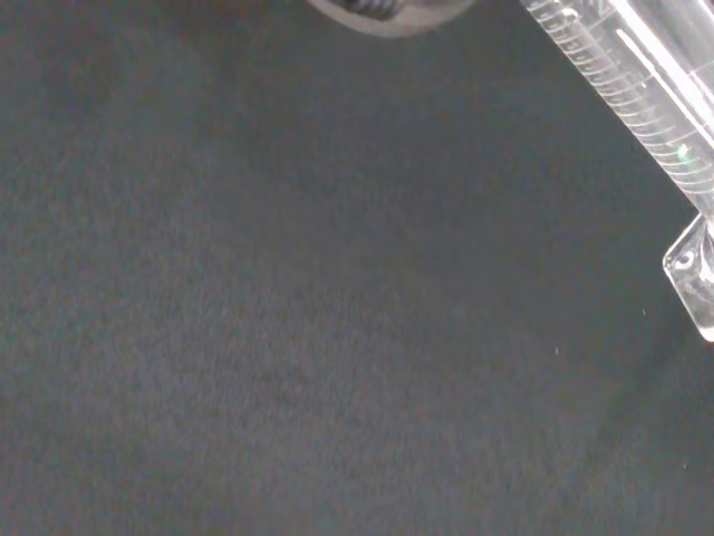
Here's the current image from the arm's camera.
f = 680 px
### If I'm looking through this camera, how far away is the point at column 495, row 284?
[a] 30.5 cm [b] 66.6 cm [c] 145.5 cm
a

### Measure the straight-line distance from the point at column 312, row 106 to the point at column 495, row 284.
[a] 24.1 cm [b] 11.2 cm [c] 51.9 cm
b

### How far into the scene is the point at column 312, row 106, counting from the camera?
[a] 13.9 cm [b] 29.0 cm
b

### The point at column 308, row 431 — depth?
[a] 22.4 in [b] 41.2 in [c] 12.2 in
c

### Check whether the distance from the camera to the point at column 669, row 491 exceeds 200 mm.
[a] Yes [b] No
a

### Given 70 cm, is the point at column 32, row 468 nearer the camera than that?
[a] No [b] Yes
b

